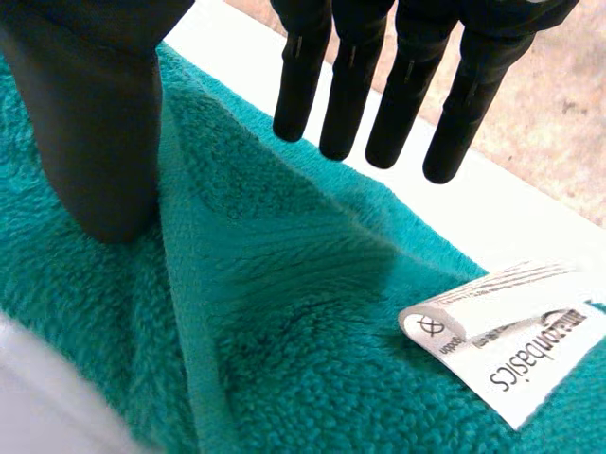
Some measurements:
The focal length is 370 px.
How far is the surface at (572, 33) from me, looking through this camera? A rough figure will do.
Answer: Around 44 cm.
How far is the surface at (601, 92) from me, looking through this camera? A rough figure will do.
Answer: Around 45 cm.
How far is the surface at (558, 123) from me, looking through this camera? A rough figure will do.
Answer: Around 48 cm.
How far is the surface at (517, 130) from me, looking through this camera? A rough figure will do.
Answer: Around 50 cm.
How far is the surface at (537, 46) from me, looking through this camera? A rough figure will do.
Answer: Around 45 cm.
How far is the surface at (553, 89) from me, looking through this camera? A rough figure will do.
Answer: Around 47 cm.
